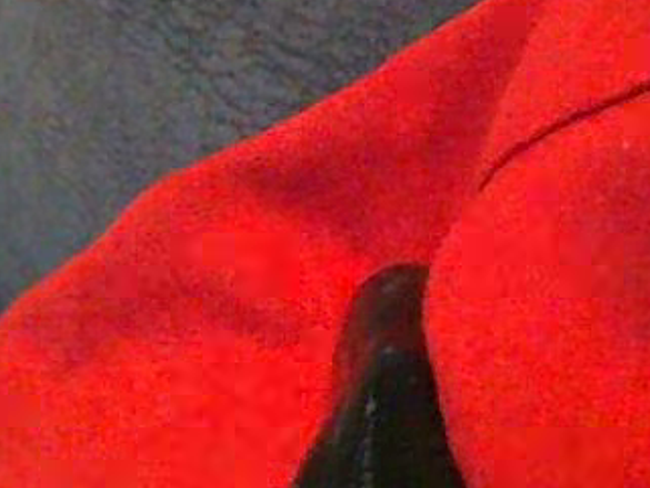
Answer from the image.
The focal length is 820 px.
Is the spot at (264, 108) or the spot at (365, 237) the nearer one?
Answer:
The spot at (365, 237).
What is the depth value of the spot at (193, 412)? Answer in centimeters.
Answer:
About 11.3 cm.
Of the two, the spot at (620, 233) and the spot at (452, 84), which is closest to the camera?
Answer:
The spot at (620, 233).
